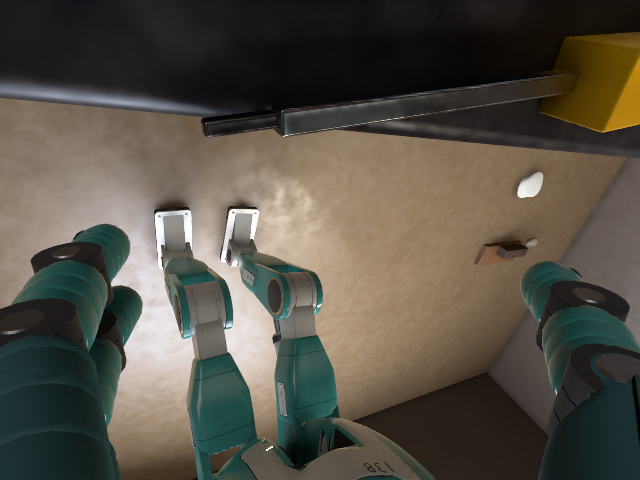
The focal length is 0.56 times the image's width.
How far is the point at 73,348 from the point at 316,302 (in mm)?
769

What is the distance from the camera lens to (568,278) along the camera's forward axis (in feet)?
0.366

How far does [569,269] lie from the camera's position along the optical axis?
119 millimetres

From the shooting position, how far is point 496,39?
23.3cm

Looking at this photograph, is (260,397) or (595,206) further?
(595,206)

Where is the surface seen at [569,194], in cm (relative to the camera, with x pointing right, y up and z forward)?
(136.5, 24.9, 201.7)

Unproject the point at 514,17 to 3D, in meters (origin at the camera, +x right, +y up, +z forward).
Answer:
(0.121, 0.139, 0.230)

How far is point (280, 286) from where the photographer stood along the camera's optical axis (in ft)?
2.612

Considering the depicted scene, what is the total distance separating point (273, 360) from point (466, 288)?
1.148 meters

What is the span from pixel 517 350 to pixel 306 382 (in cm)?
253.2

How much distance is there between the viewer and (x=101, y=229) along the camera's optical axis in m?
0.115

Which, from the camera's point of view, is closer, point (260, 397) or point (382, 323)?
point (260, 397)

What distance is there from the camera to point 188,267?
88.0 centimetres

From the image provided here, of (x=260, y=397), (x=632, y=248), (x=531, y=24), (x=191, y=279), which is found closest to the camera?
(x=531, y=24)

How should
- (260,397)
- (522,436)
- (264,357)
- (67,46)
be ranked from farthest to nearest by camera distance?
(522,436), (260,397), (264,357), (67,46)

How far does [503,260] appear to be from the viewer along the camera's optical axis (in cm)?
202.5

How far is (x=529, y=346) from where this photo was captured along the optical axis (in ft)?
8.695

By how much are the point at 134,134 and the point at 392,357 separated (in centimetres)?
176.9

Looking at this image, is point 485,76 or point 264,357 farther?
point 264,357

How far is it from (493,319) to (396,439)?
1004 mm

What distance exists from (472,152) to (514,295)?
1.349 m

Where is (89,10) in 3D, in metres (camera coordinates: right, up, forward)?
(-0.088, 0.087, 0.140)

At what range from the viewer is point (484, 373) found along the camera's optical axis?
296.0 cm
